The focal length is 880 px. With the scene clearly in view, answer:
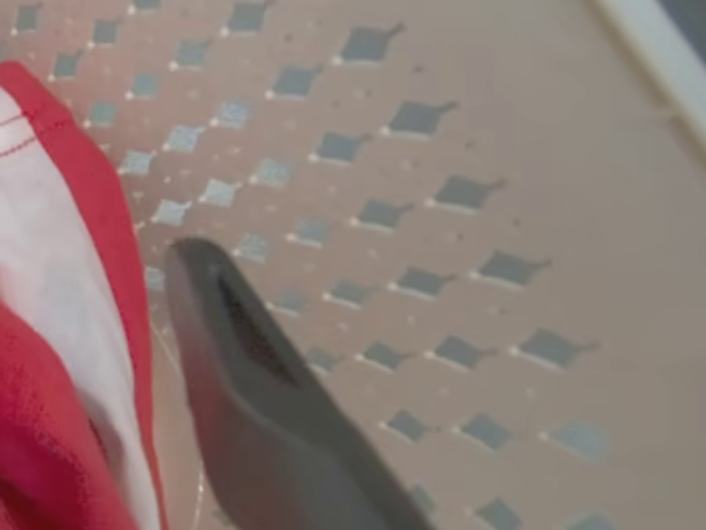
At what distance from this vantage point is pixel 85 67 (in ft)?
0.500

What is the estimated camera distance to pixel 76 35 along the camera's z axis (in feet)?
0.488

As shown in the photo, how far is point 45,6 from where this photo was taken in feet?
0.483

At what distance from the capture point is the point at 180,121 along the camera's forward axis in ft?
0.493

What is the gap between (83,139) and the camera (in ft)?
0.526

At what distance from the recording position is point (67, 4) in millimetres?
145

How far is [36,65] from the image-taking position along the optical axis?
0.158 meters

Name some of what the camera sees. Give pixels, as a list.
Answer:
- basket wall (358, 15)
